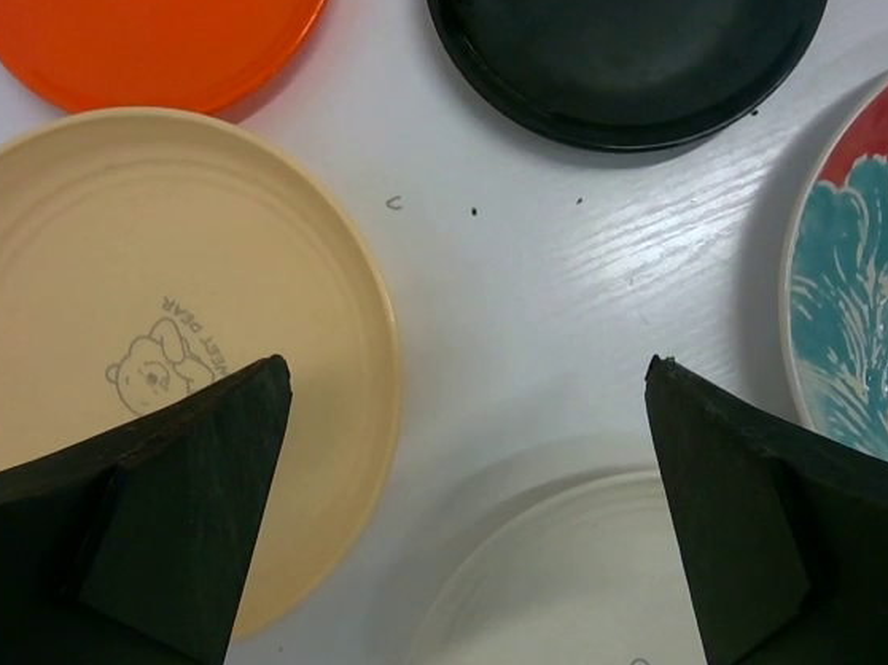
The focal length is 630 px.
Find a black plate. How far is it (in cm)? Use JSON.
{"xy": [616, 32], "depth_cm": 23.9}
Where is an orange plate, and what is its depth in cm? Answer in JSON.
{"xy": [177, 10], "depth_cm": 25.0}
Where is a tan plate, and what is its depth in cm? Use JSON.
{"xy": [159, 252], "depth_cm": 24.7}
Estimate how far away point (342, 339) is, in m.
0.244
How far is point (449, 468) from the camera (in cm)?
24.1
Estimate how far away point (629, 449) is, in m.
0.238
